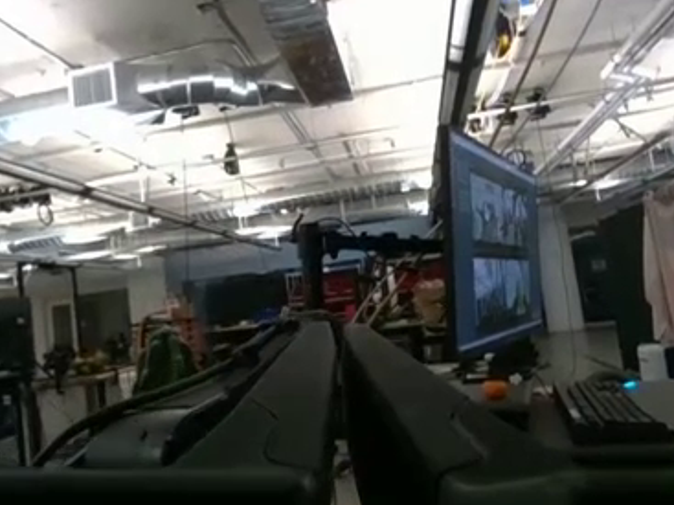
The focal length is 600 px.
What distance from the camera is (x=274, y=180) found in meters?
5.312

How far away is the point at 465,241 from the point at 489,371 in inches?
14.84

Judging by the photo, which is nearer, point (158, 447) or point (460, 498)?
point (460, 498)

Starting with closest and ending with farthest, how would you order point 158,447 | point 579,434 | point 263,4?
point 158,447 → point 579,434 → point 263,4

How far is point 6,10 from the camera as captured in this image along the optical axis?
10.027 ft

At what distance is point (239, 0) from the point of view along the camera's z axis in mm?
3311

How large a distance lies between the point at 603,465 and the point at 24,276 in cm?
485.0

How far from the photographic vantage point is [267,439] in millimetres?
64

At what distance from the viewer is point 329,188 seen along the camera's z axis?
5349 mm

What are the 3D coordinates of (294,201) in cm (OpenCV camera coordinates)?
(-38.7, -46.0, 532.0)

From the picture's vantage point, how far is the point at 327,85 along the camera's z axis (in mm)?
3747

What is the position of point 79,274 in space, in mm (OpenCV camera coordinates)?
(-2220, 191, 4960)

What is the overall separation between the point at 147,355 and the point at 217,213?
4901mm

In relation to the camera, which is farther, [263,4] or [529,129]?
[529,129]

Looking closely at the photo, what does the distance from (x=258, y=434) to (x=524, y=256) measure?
55.40 inches

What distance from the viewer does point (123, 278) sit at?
200.82 inches

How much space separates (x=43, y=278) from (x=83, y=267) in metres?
0.344

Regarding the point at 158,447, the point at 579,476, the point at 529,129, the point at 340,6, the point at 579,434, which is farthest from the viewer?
the point at 529,129

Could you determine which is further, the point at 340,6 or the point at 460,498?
the point at 340,6

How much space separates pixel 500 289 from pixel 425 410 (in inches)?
46.96

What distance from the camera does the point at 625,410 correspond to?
111.8 cm

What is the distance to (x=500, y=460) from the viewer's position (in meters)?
0.062

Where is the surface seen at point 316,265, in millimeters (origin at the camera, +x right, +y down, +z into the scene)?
(-46, 28, 1295)
